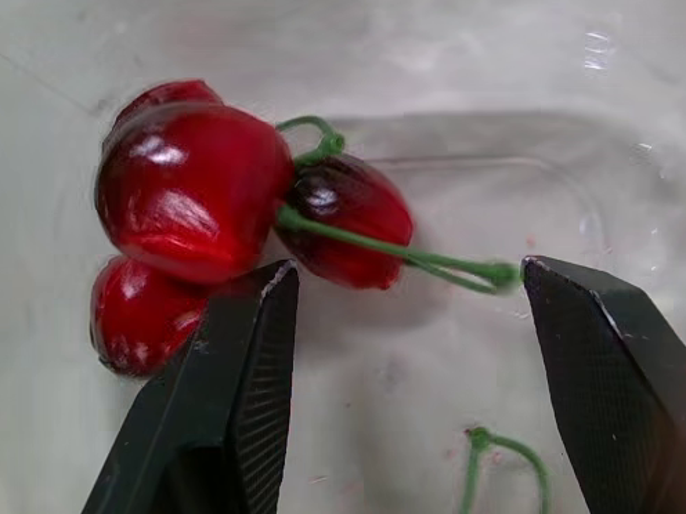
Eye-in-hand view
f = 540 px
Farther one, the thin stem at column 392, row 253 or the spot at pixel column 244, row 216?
Seen from the camera, of the thin stem at column 392, row 253 and the spot at pixel column 244, row 216 the further one is the thin stem at column 392, row 253.
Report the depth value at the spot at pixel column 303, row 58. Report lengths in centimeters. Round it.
The range from the camera to the spot at pixel column 303, row 58 is 14 centimeters.
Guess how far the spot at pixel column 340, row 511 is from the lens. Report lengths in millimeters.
Measured from the camera, the spot at pixel column 340, row 511 is 125 millimeters away.
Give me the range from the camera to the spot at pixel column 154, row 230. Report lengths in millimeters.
In this image, the depth of the spot at pixel column 154, row 230 is roughly 92 millimeters.
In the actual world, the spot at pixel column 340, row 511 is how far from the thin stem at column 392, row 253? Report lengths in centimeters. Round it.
The distance separating the spot at pixel column 340, row 511 and the thin stem at column 392, row 253 is roughly 6 centimeters.
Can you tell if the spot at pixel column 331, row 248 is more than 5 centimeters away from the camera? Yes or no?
Yes
